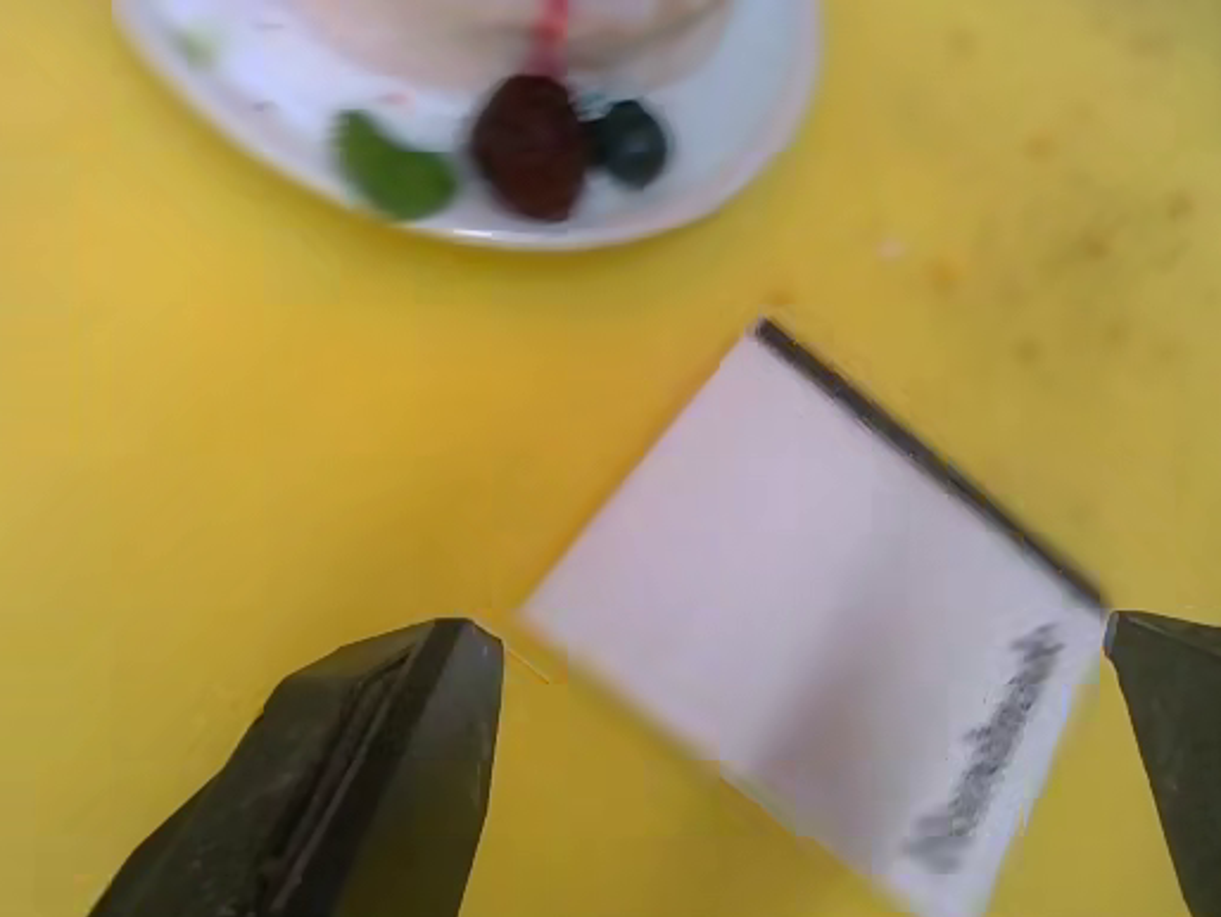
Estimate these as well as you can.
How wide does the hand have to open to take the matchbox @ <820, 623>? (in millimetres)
90 mm
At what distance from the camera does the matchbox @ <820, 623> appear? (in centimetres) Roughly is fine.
16 cm
